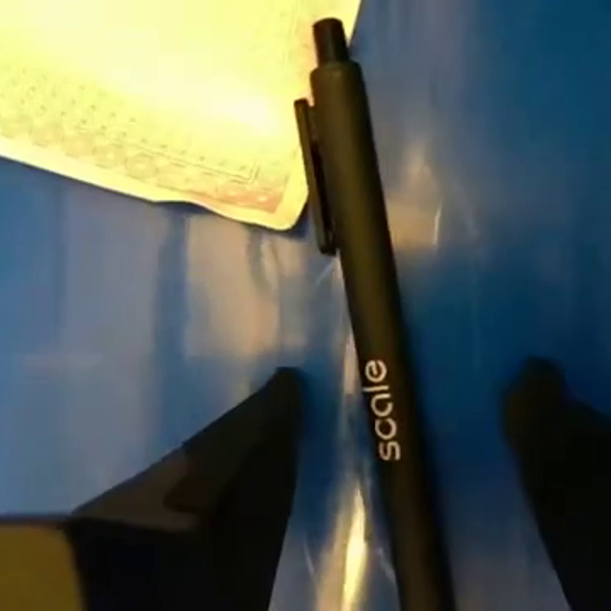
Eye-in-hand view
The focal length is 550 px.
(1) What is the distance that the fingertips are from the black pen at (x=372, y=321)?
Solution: 0.018 meters.
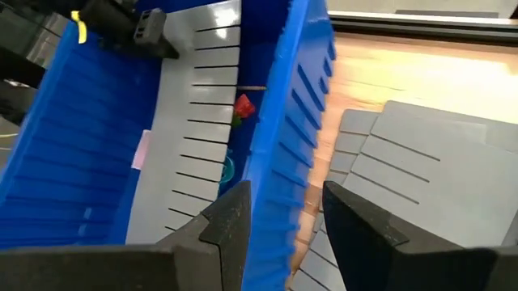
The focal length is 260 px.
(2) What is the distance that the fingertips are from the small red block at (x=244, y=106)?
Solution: 0.334 meters.
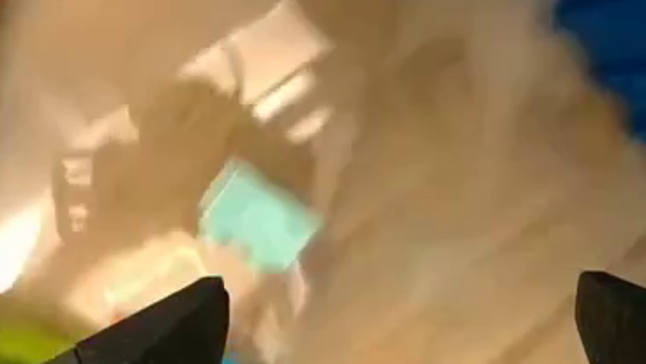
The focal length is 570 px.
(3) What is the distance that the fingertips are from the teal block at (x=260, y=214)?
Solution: 0.116 meters.
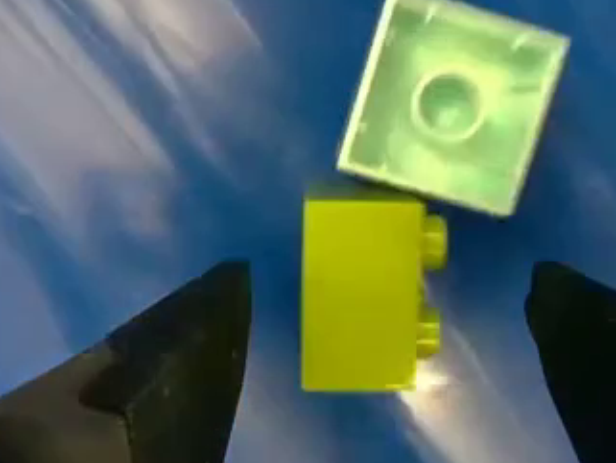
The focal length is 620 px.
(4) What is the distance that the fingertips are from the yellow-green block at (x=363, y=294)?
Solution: 0.014 meters.
